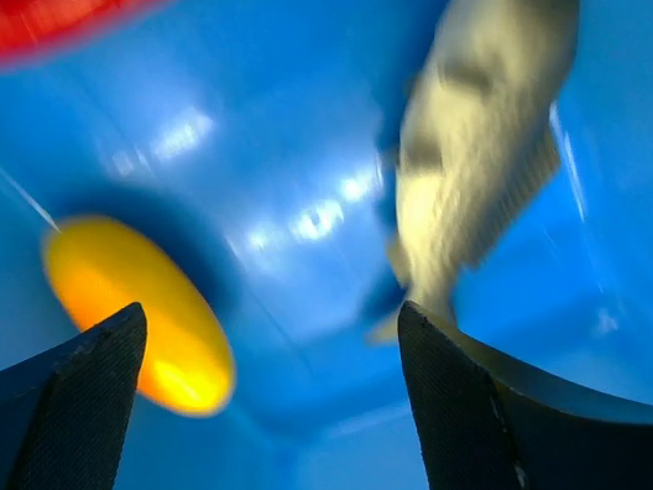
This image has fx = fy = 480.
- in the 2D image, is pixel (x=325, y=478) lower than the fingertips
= yes
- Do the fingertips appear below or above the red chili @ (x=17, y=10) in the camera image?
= below
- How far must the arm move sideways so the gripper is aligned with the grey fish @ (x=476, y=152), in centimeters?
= right by 7.8
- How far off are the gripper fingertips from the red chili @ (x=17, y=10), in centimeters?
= 13.2
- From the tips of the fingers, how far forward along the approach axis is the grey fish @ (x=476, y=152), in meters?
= 0.060
